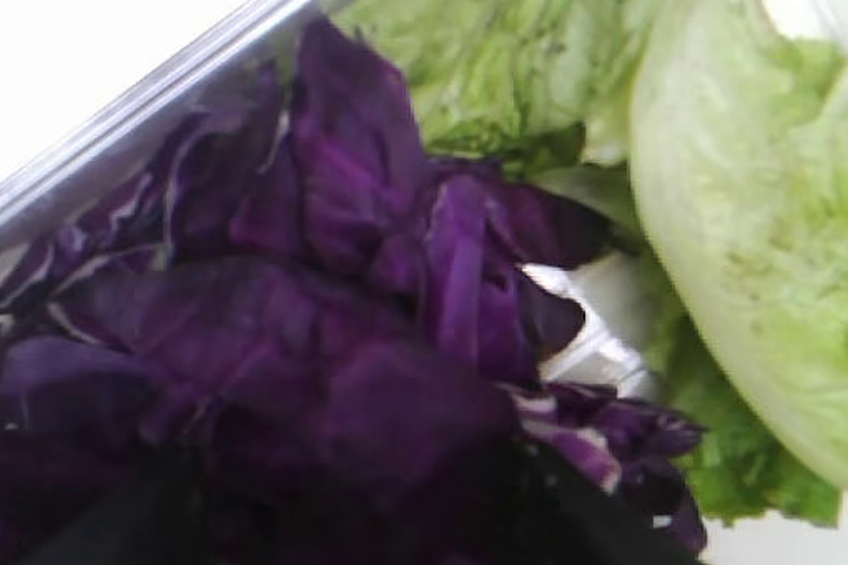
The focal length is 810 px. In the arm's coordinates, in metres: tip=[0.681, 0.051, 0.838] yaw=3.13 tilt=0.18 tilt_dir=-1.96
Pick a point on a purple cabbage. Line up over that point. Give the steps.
Purple cabbage: pixel (298, 369)
Going straight down, the gripper lands at: (353, 487)
Gap right in the picture ≈ -0.008 m
Gap up in the picture ≈ 0.018 m
Picture right, in the arm's axes = (cos(yaw), sin(yaw)) = (cos(3.13), sin(3.13)) = (-1.000, 0.012)
Picture up, in the arm's axes = (-sin(yaw), cos(yaw)) = (-0.012, -1.000)
Move = gap right × picture right + gap up × picture up = -0.008 × (-1.000, 0.012) + 0.018 × (-0.012, -1.000) = (0.008, -0.018) m
Target = tip + move = (0.681, 0.051) + (0.008, -0.018) = (0.689, 0.033) m
Distance to move = √(0.008² + (-0.018)²) = 0.01970 m
Lined up to begin with (within 0.02 m)? 0.01970 < 0.02, so yes
